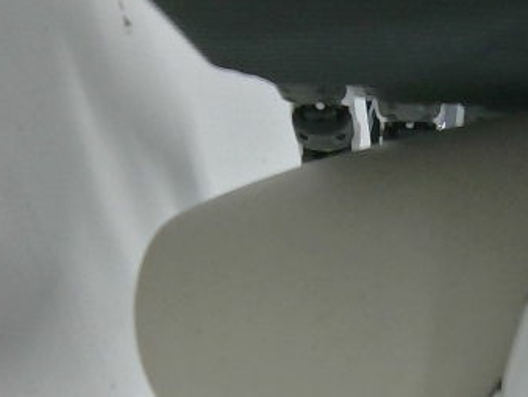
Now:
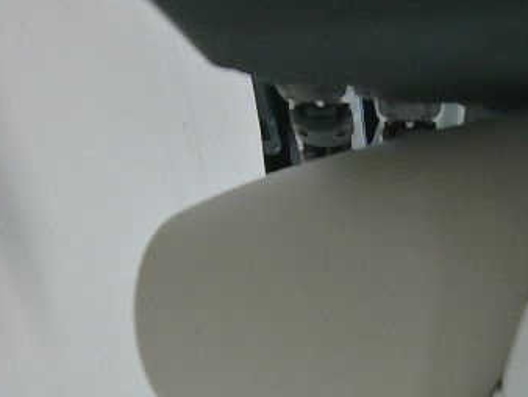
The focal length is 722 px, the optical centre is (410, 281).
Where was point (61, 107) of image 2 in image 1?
hidden
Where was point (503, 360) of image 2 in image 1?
moved
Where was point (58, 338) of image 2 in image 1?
out of view
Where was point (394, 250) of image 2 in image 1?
moved
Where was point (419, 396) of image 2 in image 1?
moved
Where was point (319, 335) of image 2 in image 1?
moved
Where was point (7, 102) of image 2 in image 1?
hidden
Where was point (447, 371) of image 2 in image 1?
moved
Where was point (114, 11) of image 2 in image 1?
[293, 153]
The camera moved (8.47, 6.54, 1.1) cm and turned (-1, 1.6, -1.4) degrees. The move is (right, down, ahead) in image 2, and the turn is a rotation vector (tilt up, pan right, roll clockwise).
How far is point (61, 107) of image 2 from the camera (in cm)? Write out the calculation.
In image 1: hidden, so can't triangulate
Estimated depth ≈ 34.8 cm
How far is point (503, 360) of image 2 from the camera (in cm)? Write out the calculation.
In image 1: it moved, so can't triangulate
Estimated depth ≈ 10.5 cm
